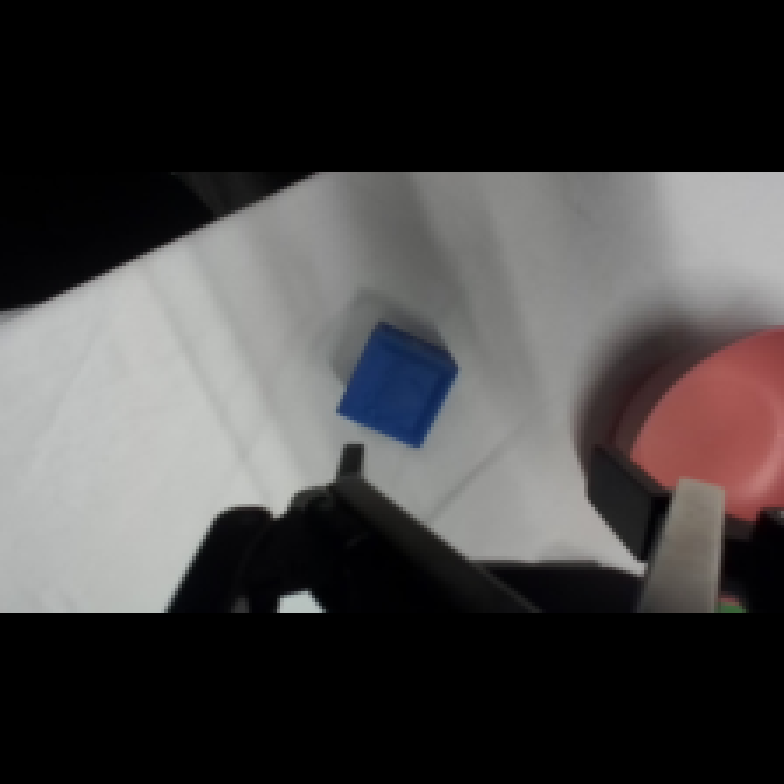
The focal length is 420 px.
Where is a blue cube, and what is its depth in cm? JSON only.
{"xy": [397, 386], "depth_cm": 25.2}
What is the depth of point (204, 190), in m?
1.16
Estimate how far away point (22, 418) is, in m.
0.32
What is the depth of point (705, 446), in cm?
30.1
